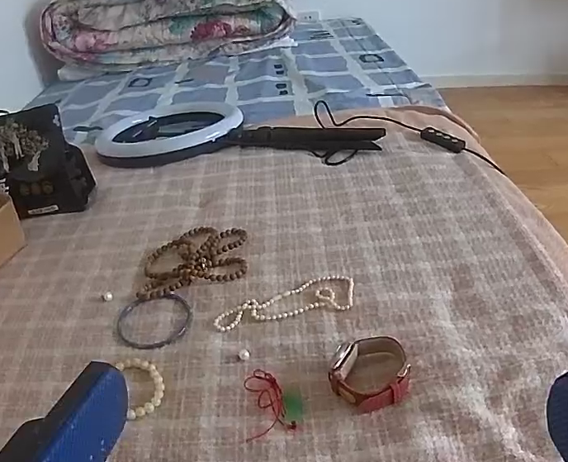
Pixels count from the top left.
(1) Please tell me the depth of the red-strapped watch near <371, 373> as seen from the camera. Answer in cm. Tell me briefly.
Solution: The red-strapped watch near <371, 373> sits about 37.3cm away.
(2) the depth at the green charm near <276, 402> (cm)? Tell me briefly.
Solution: It's roughly 36.2cm from the lens.
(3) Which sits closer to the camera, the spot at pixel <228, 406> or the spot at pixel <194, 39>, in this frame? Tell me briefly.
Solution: The spot at pixel <228, 406> is the nearer one.
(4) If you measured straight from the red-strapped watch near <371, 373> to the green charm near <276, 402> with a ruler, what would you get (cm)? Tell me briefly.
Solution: 7.4cm or so.
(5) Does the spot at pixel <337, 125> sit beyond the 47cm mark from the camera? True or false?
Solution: true
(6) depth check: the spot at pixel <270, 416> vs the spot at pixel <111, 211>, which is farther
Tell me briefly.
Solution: My answer is the spot at pixel <111, 211>.
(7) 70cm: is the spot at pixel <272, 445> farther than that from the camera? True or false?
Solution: false
